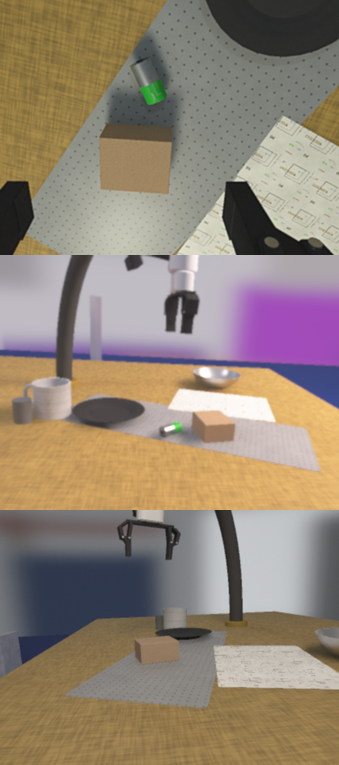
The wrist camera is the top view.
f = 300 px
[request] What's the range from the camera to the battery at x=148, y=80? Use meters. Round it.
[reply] 0.33
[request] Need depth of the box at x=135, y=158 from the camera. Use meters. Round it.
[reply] 0.35
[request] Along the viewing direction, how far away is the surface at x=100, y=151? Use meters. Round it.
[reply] 0.35
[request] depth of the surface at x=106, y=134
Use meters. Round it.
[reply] 0.35
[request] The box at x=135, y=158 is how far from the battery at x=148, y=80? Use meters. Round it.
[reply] 0.09
